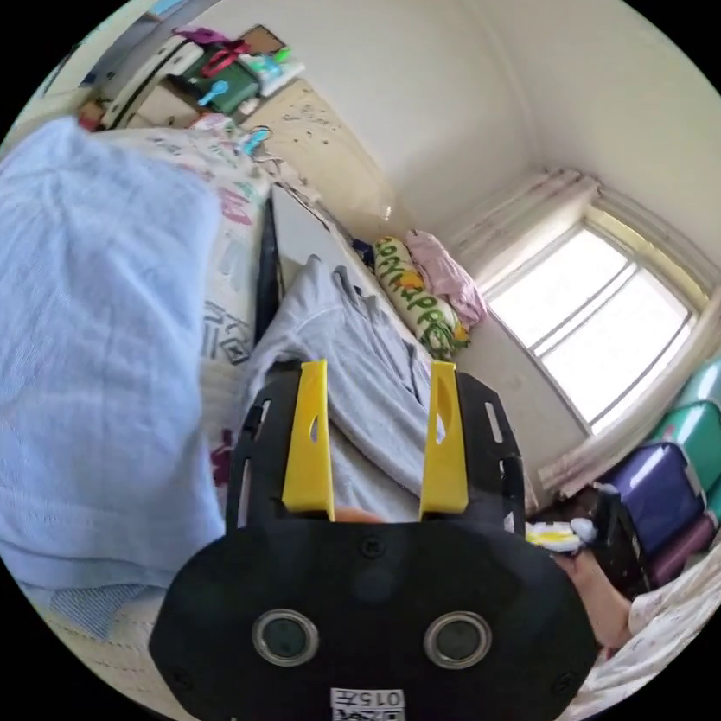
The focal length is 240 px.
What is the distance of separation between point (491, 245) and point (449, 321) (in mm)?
1086

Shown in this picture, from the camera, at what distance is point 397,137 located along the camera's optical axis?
60.48 inches

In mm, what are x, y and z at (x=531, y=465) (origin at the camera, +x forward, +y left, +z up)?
(1281, -1126, -712)

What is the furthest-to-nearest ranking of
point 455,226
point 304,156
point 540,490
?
1. point 455,226
2. point 304,156
3. point 540,490

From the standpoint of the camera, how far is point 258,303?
317 millimetres

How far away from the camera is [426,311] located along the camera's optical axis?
4.802 ft

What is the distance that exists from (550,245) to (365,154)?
1983 millimetres

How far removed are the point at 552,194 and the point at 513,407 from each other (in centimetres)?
221.7

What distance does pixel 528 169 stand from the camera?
72.96 inches

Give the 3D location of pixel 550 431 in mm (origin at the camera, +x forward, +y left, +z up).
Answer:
(1287, -1273, -493)

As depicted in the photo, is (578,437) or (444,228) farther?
(444,228)

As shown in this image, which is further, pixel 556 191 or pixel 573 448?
pixel 556 191

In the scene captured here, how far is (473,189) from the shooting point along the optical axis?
1.99m

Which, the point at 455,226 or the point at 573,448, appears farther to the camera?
the point at 455,226

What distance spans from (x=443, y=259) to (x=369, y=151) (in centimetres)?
116.3

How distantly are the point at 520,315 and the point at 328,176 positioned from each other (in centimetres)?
207.3

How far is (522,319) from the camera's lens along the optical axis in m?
1.88

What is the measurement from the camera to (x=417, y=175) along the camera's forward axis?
1.82 meters

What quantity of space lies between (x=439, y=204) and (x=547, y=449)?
2.39 metres

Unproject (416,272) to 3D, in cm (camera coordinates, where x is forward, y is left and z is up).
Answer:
(167.1, -40.0, 64.0)

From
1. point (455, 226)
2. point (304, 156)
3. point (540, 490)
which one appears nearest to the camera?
point (540, 490)

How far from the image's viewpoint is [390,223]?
2.12 meters

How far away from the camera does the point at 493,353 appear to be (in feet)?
5.67
